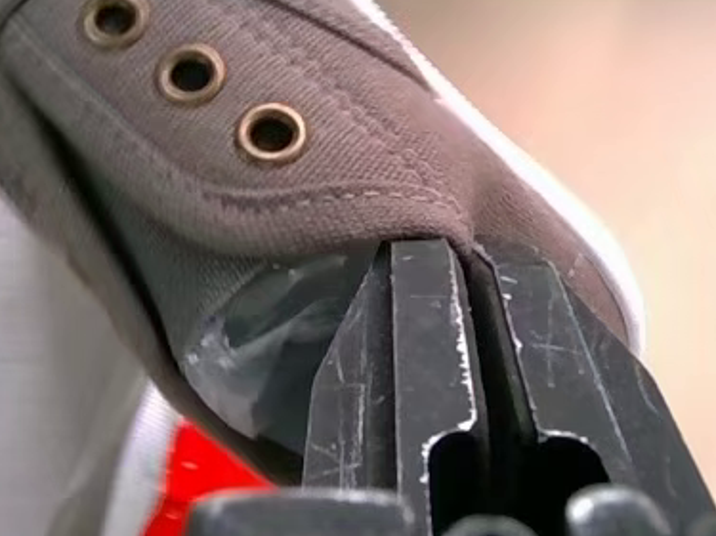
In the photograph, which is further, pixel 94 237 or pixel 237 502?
pixel 94 237

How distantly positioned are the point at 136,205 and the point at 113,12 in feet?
0.086

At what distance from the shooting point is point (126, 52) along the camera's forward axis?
3.82 inches

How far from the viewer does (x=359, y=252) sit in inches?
3.61

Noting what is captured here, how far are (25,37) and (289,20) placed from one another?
0.119 ft

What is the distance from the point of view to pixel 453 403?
2.47 inches

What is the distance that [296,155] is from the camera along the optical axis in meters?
0.093

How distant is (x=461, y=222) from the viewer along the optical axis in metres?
0.093

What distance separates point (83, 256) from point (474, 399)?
66 mm

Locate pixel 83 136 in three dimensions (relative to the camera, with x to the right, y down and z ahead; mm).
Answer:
(-35, -17, 98)

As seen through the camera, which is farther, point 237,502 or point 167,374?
point 167,374

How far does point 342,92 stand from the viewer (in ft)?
0.315

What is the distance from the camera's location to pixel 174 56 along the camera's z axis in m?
0.096

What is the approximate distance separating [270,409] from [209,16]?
5.2 centimetres

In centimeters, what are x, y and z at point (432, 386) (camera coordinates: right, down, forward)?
(0.6, 1.0, 6.4)

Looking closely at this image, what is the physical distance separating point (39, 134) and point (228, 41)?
0.099 ft

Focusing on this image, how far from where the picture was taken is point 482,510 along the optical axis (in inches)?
2.40

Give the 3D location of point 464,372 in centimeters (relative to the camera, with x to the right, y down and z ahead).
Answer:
(0.9, 0.9, 6.6)

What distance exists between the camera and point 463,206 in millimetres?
95

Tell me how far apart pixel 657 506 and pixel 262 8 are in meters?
0.074
